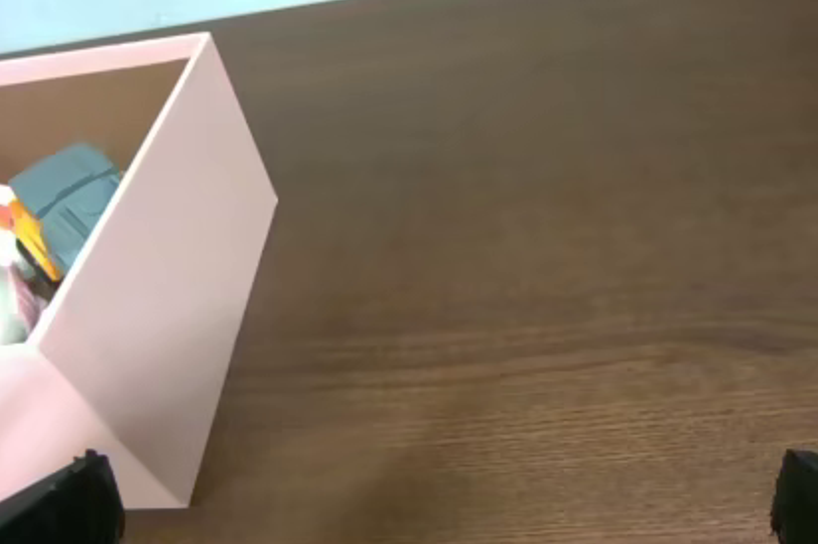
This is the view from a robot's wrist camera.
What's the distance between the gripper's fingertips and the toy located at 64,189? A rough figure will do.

0.25 metres

